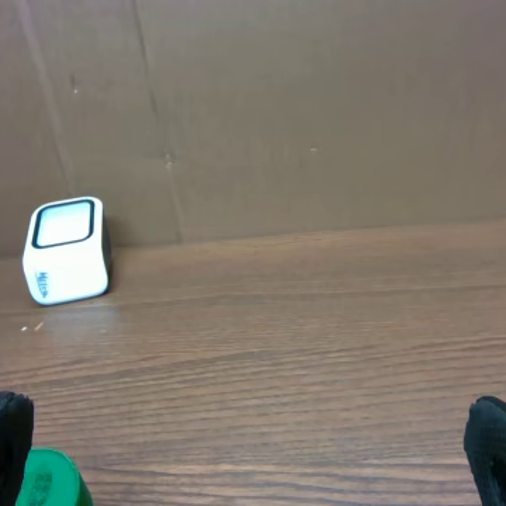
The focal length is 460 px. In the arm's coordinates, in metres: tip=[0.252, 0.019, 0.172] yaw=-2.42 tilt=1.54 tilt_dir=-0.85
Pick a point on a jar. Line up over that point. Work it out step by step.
Jar: at (51, 481)
Going straight down, the gripper lands: below the picture
Gap right in the picture ≈ -0.105 m
Gap up in the picture ≈ 0.070 m
Picture right, in the arm's axes = (cos(yaw), sin(yaw)) = (cos(-2.42), sin(-2.42)) = (-0.751, -0.661)
Picture up, in the arm's axes = (-sin(yaw), cos(yaw)) = (0.661, -0.751)
Move = gap right × picture right + gap up × picture up = -0.105 × (-0.751, -0.661) + 0.070 × (0.661, -0.751) = (0.125, 0.017) m
New position = tip + move = (0.252, 0.019) + (0.125, 0.017) = (0.377, 0.036) m
Length of the move = √(0.125² + 0.017²) = 0.126 m
Already lined up (within 0.02 m)? 0.126 ≥ 0.02, so no
